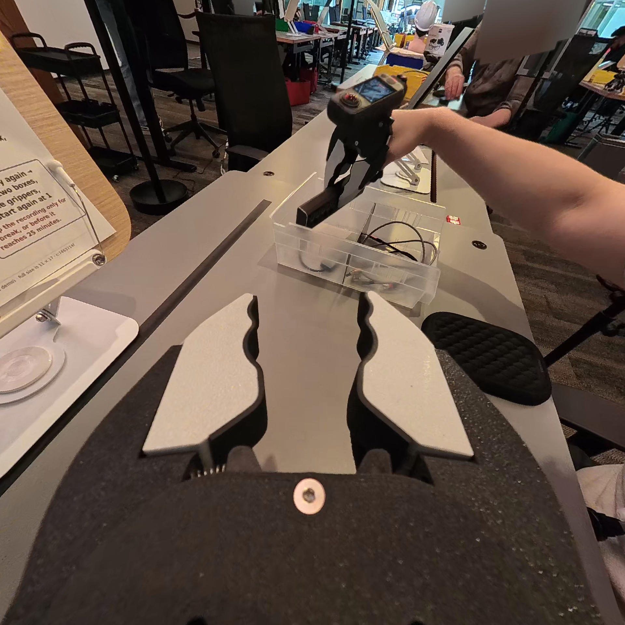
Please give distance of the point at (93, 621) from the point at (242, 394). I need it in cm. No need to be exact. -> It comes to 4 cm.
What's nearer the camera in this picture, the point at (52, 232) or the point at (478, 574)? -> the point at (478, 574)
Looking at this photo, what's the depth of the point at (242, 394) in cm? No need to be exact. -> 7 cm.
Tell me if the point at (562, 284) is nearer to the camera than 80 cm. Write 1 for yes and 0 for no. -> 0
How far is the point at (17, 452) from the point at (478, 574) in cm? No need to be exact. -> 41 cm
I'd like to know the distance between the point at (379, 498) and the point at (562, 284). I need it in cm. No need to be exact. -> I'd say 236 cm.
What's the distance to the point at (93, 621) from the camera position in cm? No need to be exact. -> Close to 4 cm.
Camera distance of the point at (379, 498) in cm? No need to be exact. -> About 5 cm.
